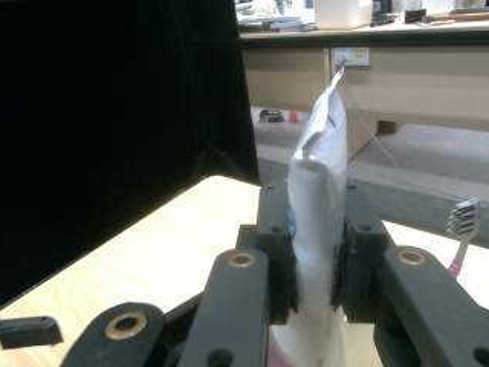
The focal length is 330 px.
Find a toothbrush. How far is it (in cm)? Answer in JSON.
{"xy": [463, 216], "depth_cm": 21.7}
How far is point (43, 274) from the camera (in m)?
1.17
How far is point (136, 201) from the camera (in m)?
1.42
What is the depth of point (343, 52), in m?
1.49
